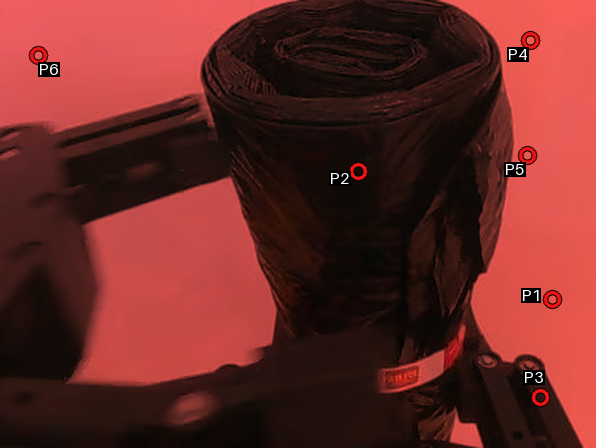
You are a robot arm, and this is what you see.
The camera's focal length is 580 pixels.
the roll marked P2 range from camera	0.098 m
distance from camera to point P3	0.138 m
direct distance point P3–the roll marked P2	0.082 m
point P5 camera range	0.222 m
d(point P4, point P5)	0.045 m
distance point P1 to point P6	0.260 m
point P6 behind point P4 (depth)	0.073 m
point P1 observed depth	0.250 m
